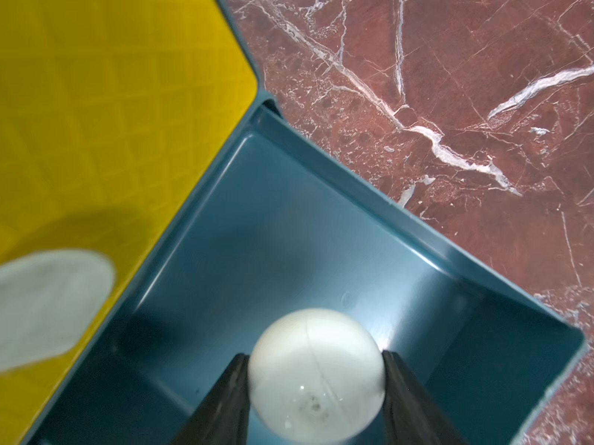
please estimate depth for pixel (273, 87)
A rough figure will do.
28 centimetres
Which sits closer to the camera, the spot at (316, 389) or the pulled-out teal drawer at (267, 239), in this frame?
the spot at (316, 389)
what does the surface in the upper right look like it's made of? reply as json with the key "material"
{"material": "marble or marble-look stone"}
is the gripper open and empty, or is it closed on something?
it's closed on a rounded white object.
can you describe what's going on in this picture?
a dark gripper is holding a smooth, rounded white object over a teal, open-topped compartment. a yellow panel with a grid texture and a pale oval piece on it fills the left side. everything sits on a reddish-brown surface with white veins.
